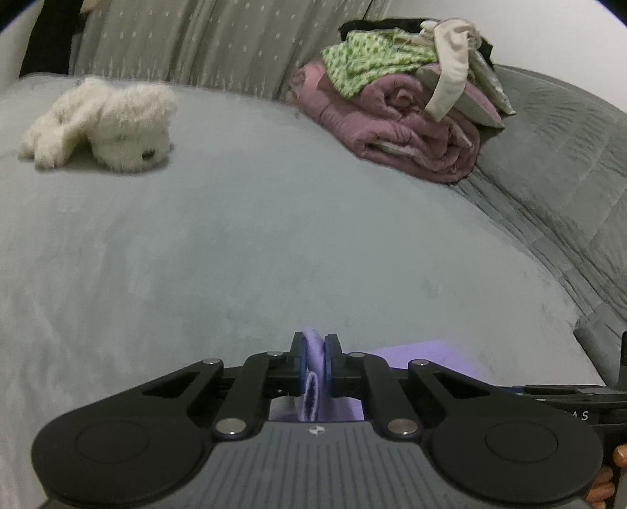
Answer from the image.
**What is the depth value of the surface at (535, 370), in inches?**
11.3 inches

**What is the depth value of the surface at (452, 64), in inches?**
26.5 inches

**What is the depth value of the surface at (289, 81), in inches?**
83.2 inches

